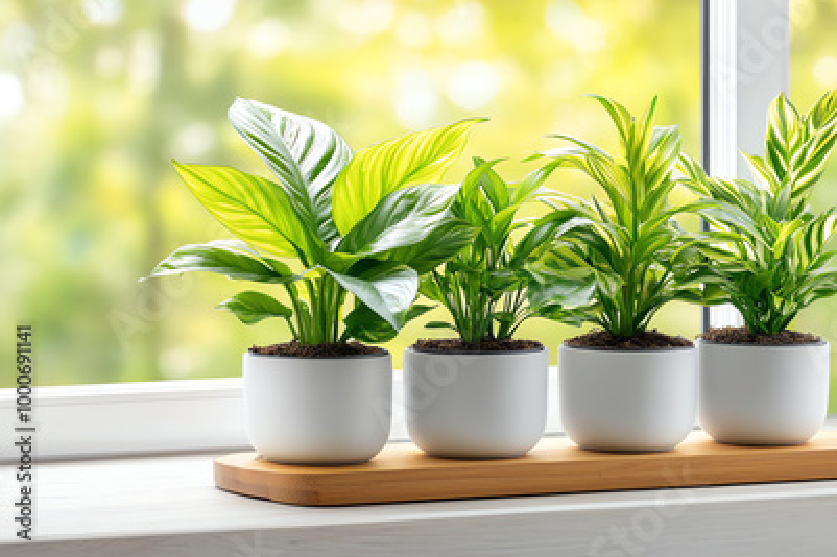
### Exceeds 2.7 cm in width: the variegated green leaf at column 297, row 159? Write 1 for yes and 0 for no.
1

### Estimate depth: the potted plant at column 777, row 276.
The potted plant at column 777, row 276 lies at roughly 130 cm from the camera.

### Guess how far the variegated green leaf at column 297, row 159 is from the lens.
Seen from the camera, the variegated green leaf at column 297, row 159 lies at a depth of 124 cm.

